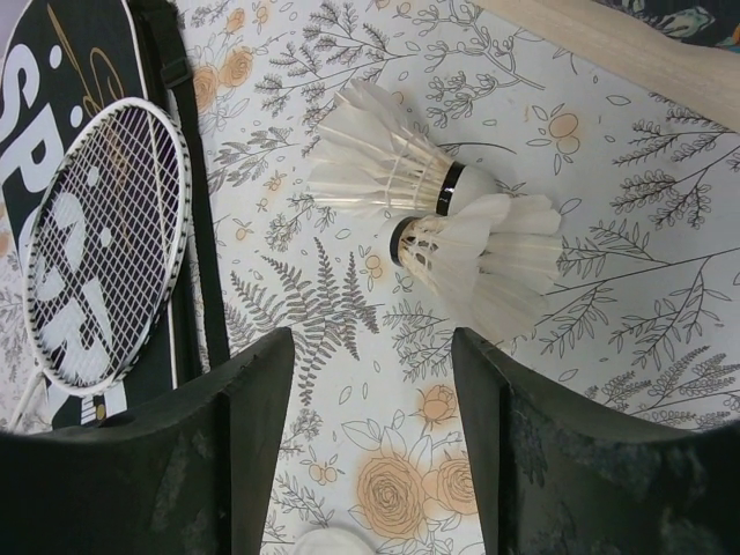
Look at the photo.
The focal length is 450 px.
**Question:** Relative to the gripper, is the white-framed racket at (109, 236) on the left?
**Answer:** Yes.

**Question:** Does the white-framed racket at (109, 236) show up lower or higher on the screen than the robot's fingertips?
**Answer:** Higher.

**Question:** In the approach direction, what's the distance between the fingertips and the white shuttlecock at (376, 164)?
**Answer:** About 9.1 centimetres.

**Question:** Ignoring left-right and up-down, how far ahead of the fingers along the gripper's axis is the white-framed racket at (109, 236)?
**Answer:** About 17.7 centimetres.

